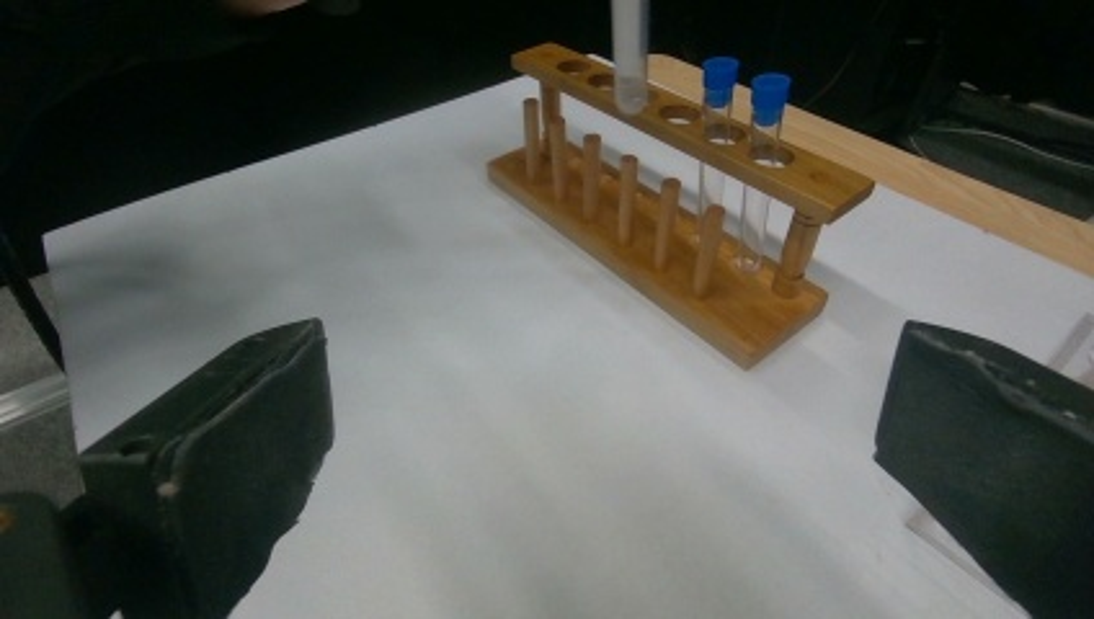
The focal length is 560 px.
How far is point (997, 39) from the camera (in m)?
1.694
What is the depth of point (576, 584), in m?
0.217
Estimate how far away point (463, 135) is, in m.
0.483
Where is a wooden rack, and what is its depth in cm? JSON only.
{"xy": [666, 251], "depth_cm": 31.2}
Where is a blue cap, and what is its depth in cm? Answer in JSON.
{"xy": [770, 83], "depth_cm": 25.5}
